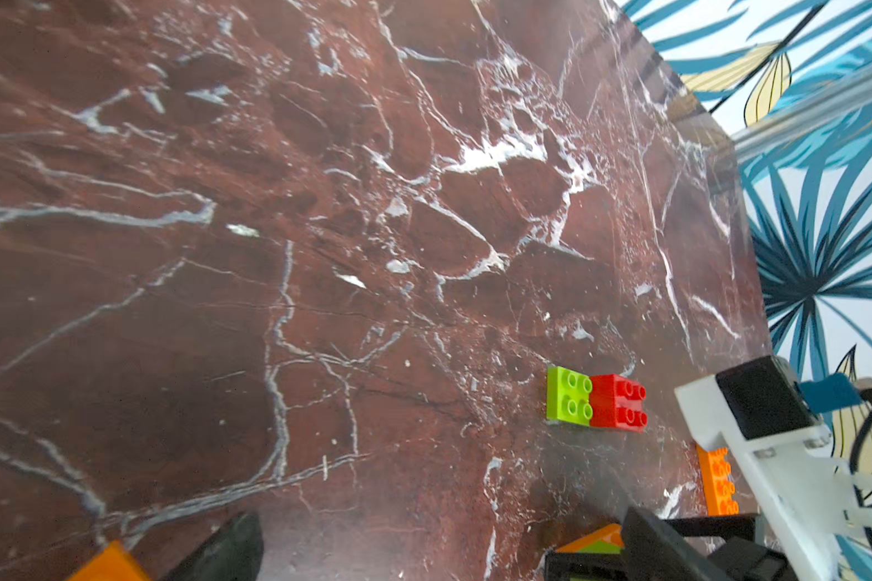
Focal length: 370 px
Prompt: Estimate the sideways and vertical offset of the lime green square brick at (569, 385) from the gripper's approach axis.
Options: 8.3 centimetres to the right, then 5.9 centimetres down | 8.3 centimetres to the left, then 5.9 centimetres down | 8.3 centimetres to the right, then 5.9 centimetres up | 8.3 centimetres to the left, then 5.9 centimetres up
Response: 8.3 centimetres to the right, then 5.9 centimetres down

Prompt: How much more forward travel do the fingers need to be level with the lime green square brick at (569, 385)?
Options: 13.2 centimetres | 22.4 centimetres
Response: 13.2 centimetres

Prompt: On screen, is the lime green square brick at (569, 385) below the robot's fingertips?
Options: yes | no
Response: no

